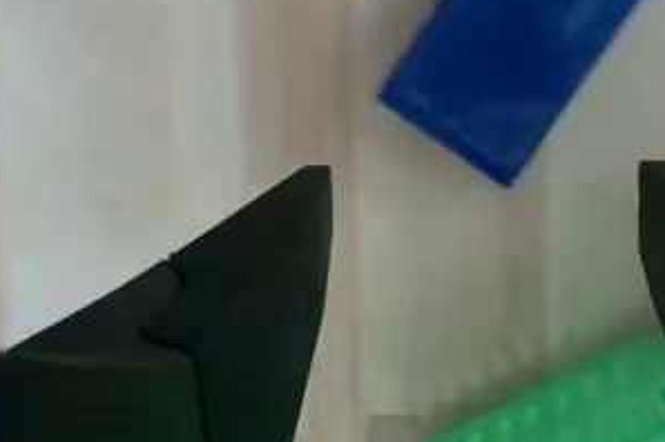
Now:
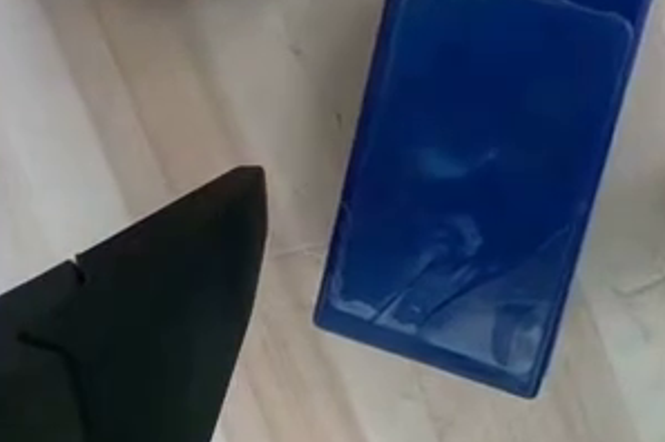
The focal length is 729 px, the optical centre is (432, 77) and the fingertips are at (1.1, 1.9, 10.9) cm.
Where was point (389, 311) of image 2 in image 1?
[435, 108]
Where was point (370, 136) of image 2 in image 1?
out of view
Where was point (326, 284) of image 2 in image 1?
[394, 79]
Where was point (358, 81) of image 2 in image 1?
out of view
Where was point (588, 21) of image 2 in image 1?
out of view
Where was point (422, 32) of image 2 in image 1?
out of view
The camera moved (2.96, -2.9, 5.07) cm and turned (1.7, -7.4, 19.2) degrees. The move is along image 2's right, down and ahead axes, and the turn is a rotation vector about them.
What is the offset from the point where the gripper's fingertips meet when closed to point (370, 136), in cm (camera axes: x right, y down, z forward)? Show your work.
In image 1: out of view, so can't triangulate
Depth by eye: about 10.1 cm
Right of the camera = (x - centre x) * depth / focal length = (370 - 432) * 10.1 / 729 = -0.9 cm
Down from the camera = (y - centre y) * depth / focal length = (136 - 77) * 10.1 / 729 = 0.8 cm
From the fingertips = (right, down, depth) - fingertips = (-0.9, 0.8, 10.1) - (1.1, 1.9, 10.9) = (-2.0, -1.1, -0.8) cm
Between the fingers? maybe
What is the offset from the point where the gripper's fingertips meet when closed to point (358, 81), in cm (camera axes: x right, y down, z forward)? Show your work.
In image 1: out of view, so can't triangulate
Depth by eye: about 12.6 cm
Right of the camera = (x - centre x) * depth / focal length = (358 - 432) * 12.6 / 729 = -1.3 cm
Down from the camera = (y - centre y) * depth / focal length = (81 - 77) * 12.6 / 729 = 0.1 cm
From the fingertips = (right, down, depth) - fingertips = (-1.3, 0.1, 12.6) - (1.1, 1.9, 10.9) = (-2.4, -1.8, 1.7) cm
Between the fingers? no
